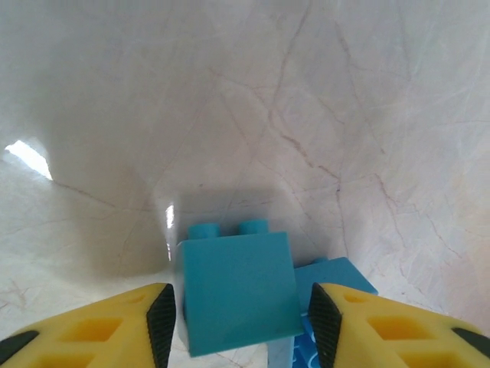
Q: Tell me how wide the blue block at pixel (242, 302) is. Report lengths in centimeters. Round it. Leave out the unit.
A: 3
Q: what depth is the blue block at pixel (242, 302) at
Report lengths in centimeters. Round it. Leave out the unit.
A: 8
